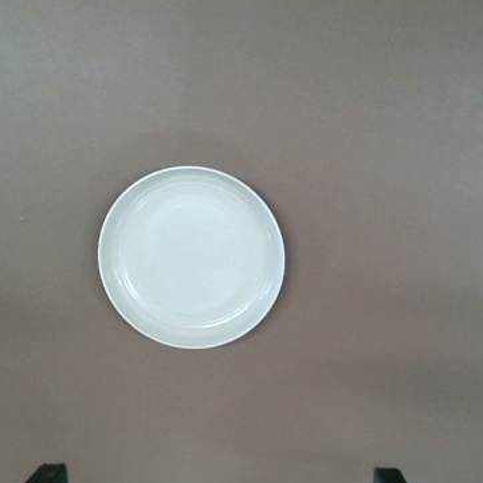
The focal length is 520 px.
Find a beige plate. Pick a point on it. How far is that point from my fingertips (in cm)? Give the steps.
Where the fingertips would meet: at (225, 479), depth: about 16.4 cm
Beige plate: at (191, 256), depth: about 57.4 cm
Forward = object depth - fingertip depth = 57.4 - 16.4 = 41.0 cm
Right of the fingertips: about -6.5 cm
Down from the fingertips: about -9.7 cm
Straight-line distance = sqrt(forward^2 + right^2 + down^2) = sqrt(41.0^2 + (-6.5)^2 + (-9.7)^2) = 42.6 cm
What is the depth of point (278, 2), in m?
0.51
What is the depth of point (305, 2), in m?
0.51
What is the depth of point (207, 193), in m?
0.55
